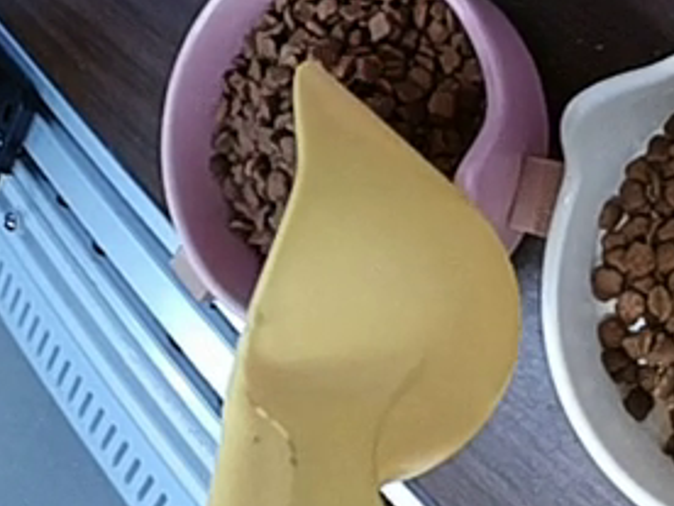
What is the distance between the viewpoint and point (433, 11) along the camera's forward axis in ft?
0.807

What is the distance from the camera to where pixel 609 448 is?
203 mm

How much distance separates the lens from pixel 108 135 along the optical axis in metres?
0.382

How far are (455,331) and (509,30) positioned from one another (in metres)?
0.132

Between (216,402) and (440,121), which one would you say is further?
(216,402)

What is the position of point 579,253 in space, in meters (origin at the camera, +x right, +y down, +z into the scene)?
(0.065, 0.000, 0.217)

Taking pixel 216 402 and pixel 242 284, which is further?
pixel 216 402

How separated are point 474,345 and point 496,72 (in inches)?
4.10

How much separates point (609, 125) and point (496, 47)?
0.039m

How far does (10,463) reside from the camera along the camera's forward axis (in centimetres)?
44.4

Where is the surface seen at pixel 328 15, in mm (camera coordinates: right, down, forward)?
(-2, -76, 258)

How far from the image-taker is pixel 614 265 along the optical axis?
8.68 inches

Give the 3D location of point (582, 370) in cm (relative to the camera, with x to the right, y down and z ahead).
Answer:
(6.5, 3.1, 21.3)

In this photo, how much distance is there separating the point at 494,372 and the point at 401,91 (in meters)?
0.137

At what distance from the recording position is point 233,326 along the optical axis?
1.124ft

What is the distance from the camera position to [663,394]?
8.24 inches

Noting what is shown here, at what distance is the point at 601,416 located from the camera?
0.690 feet

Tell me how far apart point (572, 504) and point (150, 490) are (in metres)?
0.202

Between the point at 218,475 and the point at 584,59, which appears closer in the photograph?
the point at 218,475

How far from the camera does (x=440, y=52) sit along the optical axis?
24.5 centimetres

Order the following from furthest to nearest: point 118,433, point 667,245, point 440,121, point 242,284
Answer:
point 118,433 > point 242,284 > point 440,121 > point 667,245

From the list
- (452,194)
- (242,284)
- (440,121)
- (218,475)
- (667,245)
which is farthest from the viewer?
(242,284)

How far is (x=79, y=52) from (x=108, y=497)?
0.224 m
